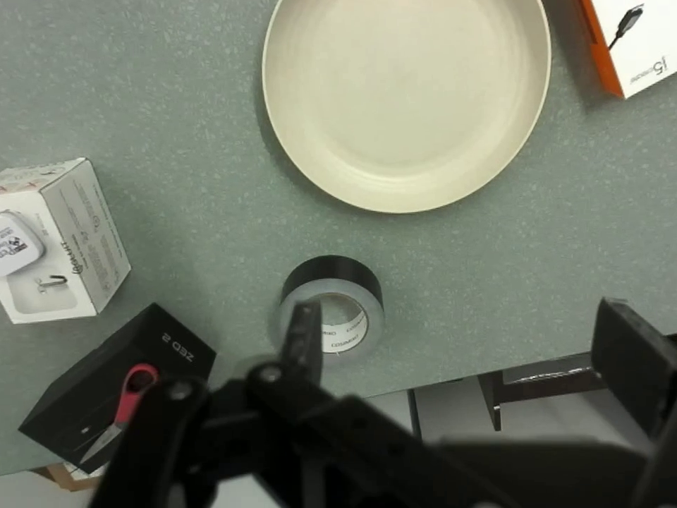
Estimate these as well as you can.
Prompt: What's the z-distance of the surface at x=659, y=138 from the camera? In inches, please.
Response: Roughly 19.9 in.

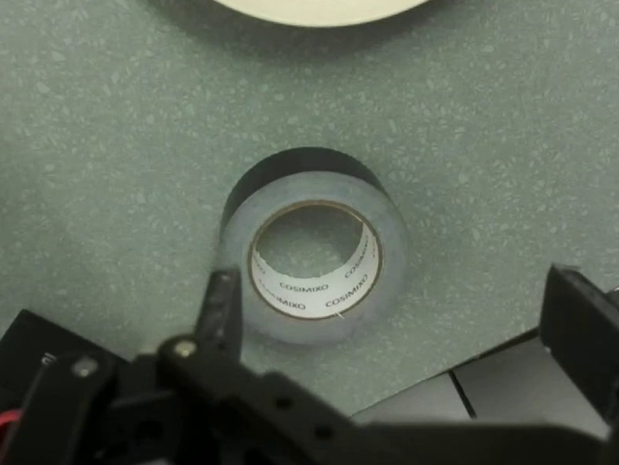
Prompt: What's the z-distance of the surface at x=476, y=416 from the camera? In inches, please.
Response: Roughly 33.5 in.

